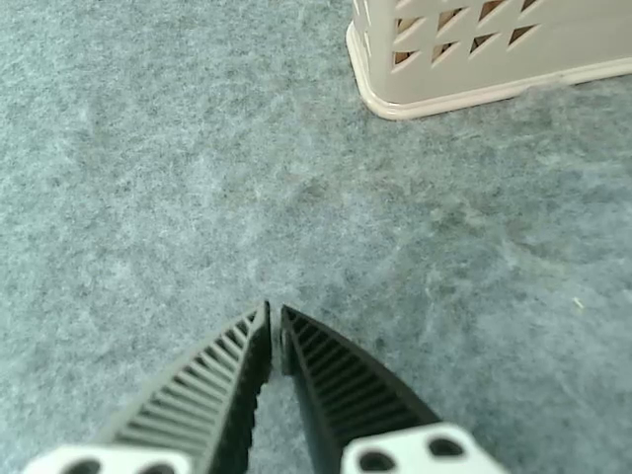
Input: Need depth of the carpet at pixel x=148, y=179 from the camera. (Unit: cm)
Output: Relative to the camera, the carpet at pixel x=148, y=179 sits at a depth of 18cm.
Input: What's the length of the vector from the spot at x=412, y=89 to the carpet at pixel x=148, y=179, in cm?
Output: The segment joining the spot at x=412, y=89 and the carpet at pixel x=148, y=179 has a length of 11cm.
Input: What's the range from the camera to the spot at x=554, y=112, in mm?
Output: The depth of the spot at x=554, y=112 is 174mm.
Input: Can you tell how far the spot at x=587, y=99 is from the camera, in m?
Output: The spot at x=587, y=99 sits 0.17m from the camera.
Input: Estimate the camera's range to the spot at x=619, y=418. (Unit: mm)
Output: Looking through the camera, the spot at x=619, y=418 is about 134mm away.
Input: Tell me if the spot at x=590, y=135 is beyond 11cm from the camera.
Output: yep
